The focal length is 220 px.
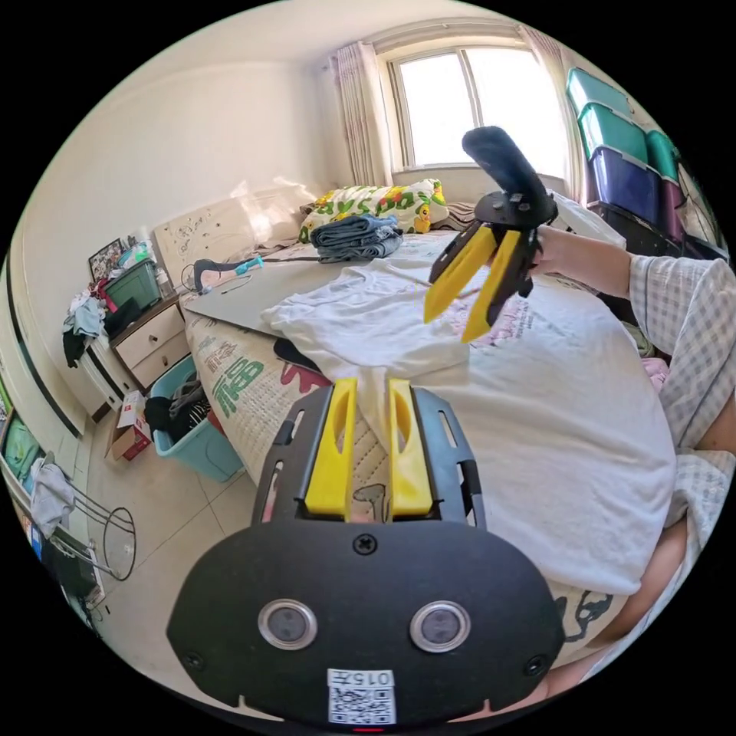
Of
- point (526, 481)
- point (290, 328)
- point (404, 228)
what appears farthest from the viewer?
point (404, 228)

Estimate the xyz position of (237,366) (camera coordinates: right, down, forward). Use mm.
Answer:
(-273, -18, 392)

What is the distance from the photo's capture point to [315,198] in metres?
2.29

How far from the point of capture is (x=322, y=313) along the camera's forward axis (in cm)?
43.0

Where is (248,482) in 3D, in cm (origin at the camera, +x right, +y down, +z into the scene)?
(-52.9, 47.0, 78.1)

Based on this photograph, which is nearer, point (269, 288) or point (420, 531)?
point (420, 531)

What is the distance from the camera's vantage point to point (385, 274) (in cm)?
61.2

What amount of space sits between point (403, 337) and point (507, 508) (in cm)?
26.7

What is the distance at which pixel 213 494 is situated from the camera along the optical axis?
73.0 cm

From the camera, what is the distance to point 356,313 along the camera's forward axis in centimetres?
42.6

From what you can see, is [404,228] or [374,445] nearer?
[374,445]

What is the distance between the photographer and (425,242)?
1037 millimetres

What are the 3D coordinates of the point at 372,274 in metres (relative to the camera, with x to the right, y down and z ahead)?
(0.006, -0.306, 0.619)

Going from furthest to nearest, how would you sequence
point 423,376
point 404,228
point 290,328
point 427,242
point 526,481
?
1. point 404,228
2. point 427,242
3. point 290,328
4. point 423,376
5. point 526,481

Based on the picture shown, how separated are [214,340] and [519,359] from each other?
0.73m

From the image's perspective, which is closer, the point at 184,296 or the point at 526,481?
the point at 526,481

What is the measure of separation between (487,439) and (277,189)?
3171 millimetres

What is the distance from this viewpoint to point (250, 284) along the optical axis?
0.91 metres

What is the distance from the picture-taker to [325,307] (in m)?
0.46

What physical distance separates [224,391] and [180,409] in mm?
649

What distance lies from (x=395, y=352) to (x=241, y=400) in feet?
0.85

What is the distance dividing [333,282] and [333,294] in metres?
0.11

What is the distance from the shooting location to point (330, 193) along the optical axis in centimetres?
167.2
